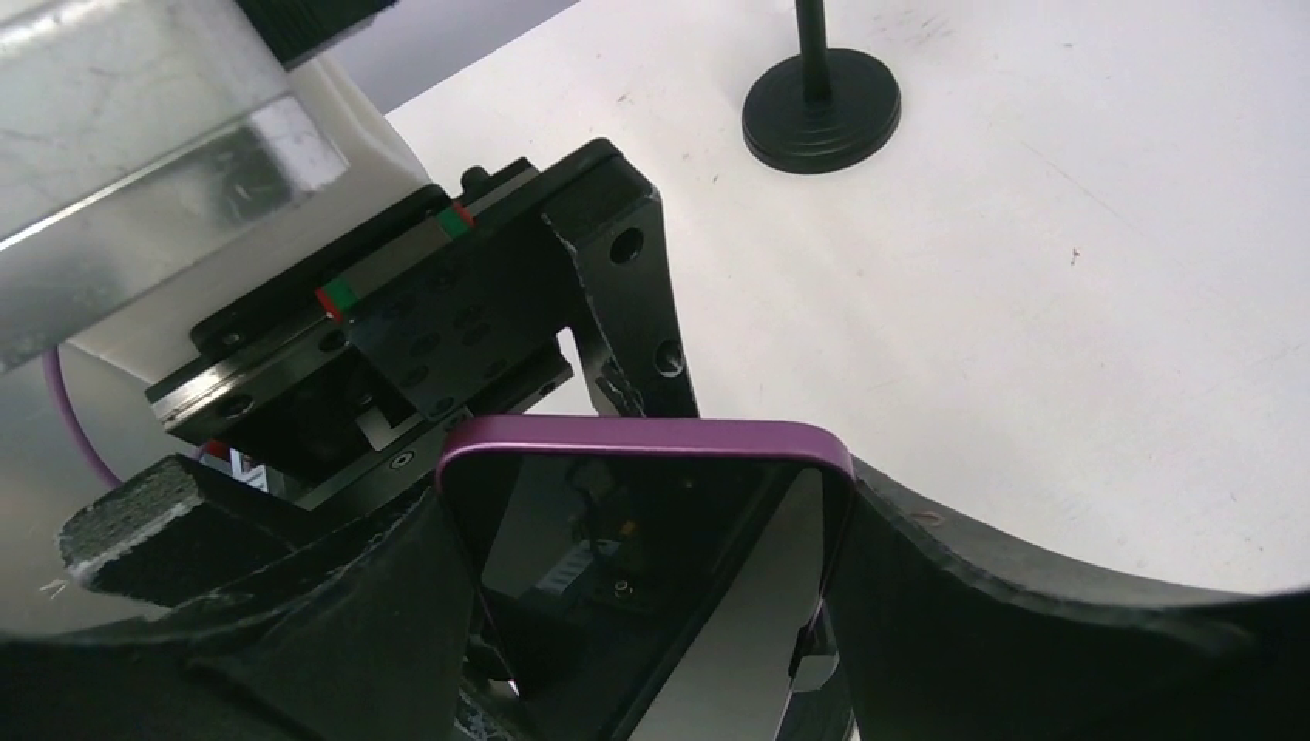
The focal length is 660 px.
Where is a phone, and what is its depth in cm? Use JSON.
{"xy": [648, 528], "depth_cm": 10.8}
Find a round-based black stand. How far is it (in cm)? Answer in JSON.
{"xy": [821, 115], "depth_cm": 46.8}
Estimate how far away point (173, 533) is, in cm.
10.1
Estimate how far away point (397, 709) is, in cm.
9.4
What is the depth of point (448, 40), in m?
0.654
